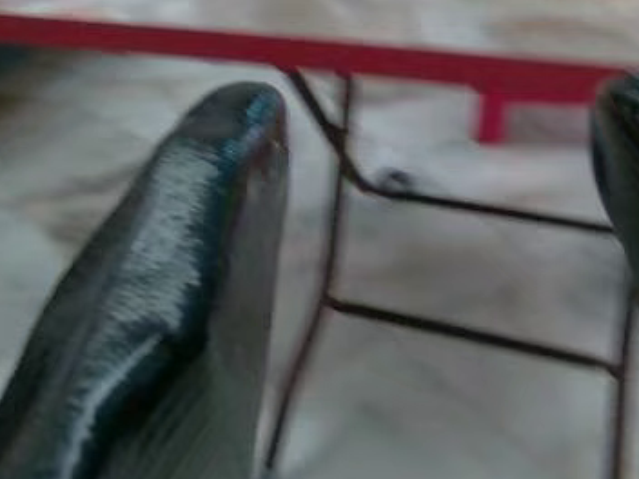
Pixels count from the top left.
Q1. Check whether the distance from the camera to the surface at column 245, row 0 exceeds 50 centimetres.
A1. no

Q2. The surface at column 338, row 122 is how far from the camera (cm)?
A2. 91.5 centimetres

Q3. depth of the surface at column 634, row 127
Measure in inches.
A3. 3.2 inches

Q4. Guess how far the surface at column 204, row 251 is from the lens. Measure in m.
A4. 0.061 metres

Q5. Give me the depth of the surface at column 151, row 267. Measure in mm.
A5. 60 millimetres

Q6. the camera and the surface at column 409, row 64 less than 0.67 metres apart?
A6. yes

